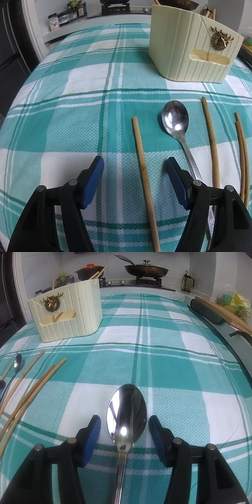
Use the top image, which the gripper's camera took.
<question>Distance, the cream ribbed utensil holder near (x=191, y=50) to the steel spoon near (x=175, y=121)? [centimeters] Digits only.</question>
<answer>10.9</answer>
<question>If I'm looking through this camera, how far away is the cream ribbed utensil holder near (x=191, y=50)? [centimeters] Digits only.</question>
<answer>12.6</answer>
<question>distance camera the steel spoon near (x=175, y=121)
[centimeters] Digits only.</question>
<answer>12.2</answer>
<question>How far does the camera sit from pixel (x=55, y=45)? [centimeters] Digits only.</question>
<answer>46.3</answer>
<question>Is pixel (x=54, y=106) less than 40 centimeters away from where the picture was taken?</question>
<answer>yes</answer>
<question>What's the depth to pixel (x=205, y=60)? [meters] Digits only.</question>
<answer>0.137</answer>
